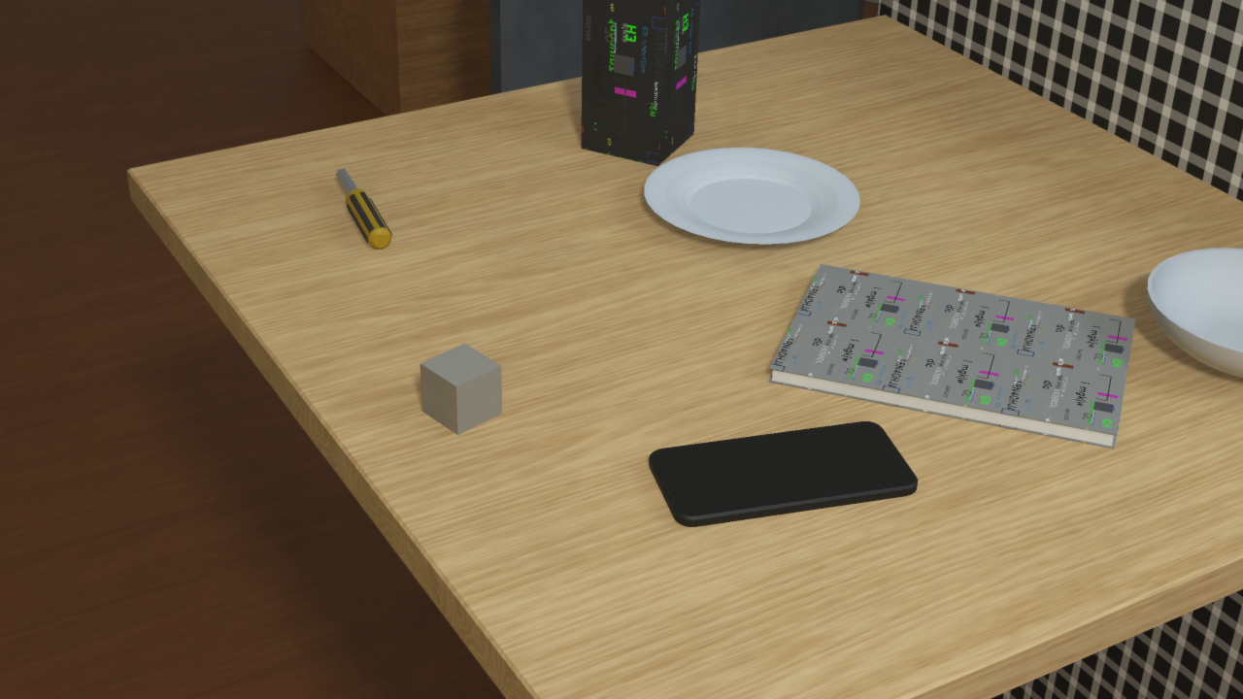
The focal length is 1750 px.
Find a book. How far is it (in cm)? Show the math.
Location: (959, 354)
Endpoints: (793, 320), (1124, 384)
Apparent span = √((1124 − 793)² + (384 − 320)²) = 337 px
Physical span ≈ 22.2 cm
Depth = focal length × physical span ÷ apparent span = 1750 × 22.2 ÷ 337 = 115.3 cm
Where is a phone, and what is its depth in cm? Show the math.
Location: (781, 473)
Endpoints: (661, 490), (902, 457)
Apparent span = √((902 − 661)² + (490 − 457)²) = 243 px
Physical span ≈ 15.2 cm
Depth = focal length × physical span ÷ apparent span = 1750 × 15.2 ÷ 243 = 109.5 cm
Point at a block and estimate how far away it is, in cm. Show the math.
Location: (461, 388)
Endpoints: (421, 406), (501, 371)
Apparent span = √((501 − 421)² + (406 − 371)²) = 87 px
Physical span ≈ 5.7 cm
Depth = focal length × physical span ÷ apparent span = 1750 × 5.7 ÷ 87 = 114.7 cm
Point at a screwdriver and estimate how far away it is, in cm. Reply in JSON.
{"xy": [364, 213], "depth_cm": 130.4}
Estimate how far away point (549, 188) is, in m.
1.386
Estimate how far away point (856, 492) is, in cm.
103.3
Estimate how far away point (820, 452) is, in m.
1.067
